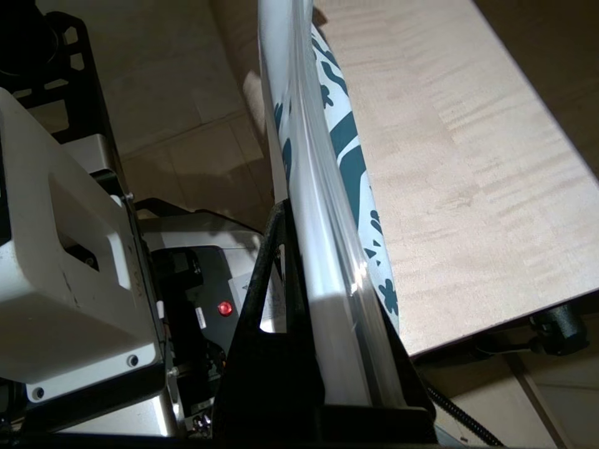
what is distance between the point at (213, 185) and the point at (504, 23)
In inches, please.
Around 35 inches.
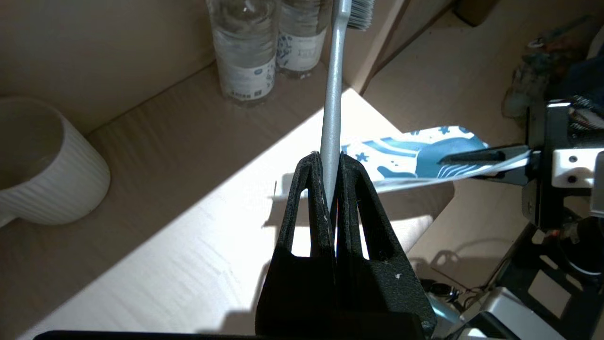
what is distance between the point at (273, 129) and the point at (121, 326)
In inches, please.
Around 10 inches.
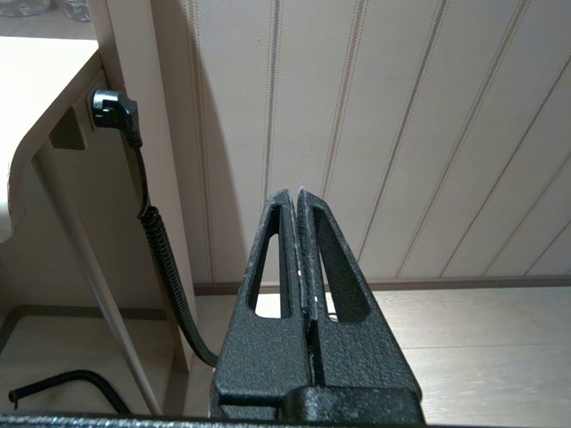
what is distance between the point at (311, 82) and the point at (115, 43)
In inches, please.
Around 14 inches.
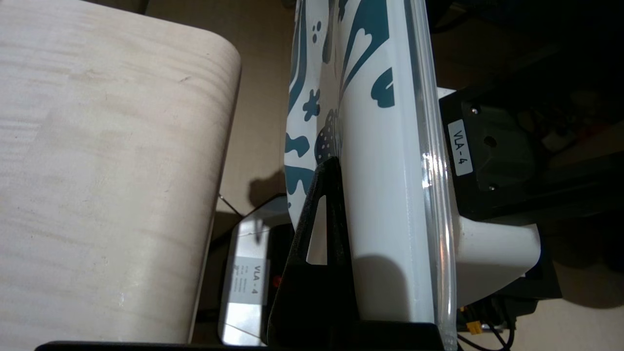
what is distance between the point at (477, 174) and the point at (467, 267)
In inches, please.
Around 2 inches.
